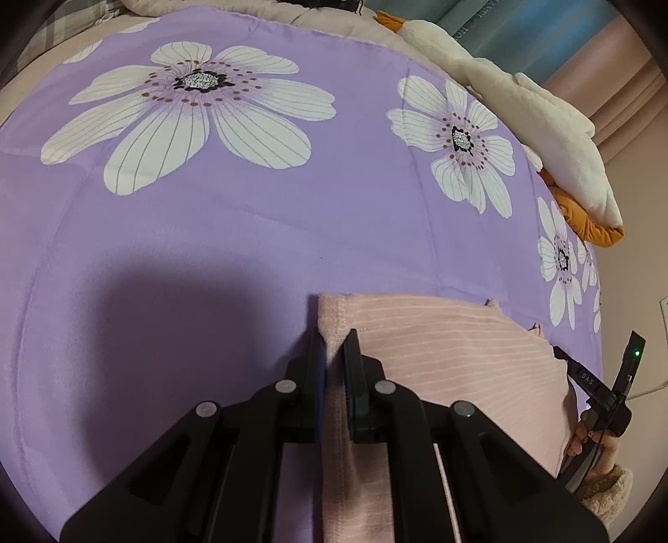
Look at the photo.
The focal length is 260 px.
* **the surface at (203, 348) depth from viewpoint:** 8.9 cm
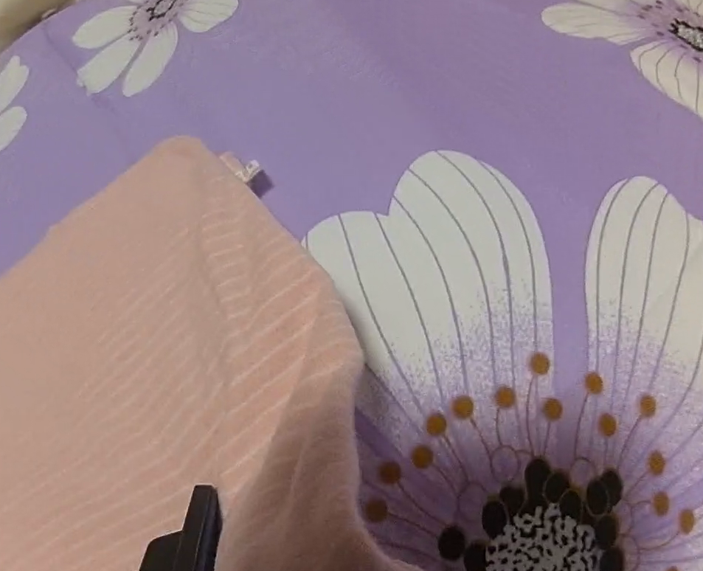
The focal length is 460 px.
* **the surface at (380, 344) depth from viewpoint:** 13.0 cm
